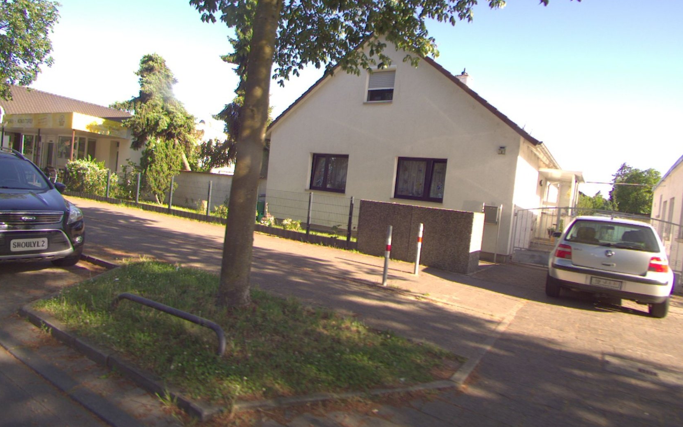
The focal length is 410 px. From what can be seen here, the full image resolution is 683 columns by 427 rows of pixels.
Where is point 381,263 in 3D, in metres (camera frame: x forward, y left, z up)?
(8.71, -0.86, -1.03)

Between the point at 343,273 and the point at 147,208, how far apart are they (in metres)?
10.3

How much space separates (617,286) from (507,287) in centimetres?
189

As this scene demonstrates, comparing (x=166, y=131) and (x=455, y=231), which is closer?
(x=455, y=231)

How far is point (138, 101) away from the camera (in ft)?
59.3

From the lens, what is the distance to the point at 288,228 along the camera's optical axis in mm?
12555

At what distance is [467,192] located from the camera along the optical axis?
11146 mm

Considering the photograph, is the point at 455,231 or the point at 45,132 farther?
the point at 45,132

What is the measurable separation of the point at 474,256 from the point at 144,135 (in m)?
15.5

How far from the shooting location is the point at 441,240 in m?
8.70

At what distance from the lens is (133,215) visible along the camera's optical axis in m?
13.2

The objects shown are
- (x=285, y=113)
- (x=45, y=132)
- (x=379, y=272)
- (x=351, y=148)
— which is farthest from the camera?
(x=45, y=132)

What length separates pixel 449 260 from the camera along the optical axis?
8600 millimetres

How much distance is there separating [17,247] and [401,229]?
676 cm

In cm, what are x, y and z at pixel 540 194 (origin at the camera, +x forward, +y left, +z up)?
(1480, -731, 68)

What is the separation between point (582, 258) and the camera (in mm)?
6375

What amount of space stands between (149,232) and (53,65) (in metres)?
13.1

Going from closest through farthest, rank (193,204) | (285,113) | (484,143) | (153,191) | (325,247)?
(325,247) < (484,143) < (285,113) < (153,191) < (193,204)

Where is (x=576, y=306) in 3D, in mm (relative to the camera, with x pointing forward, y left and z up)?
(6534, -3830, -1452)

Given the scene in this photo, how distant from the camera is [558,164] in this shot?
13470 mm

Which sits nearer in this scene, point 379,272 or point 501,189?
point 379,272

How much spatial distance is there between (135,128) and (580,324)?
18.2 meters

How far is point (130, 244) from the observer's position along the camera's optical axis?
26.9 feet
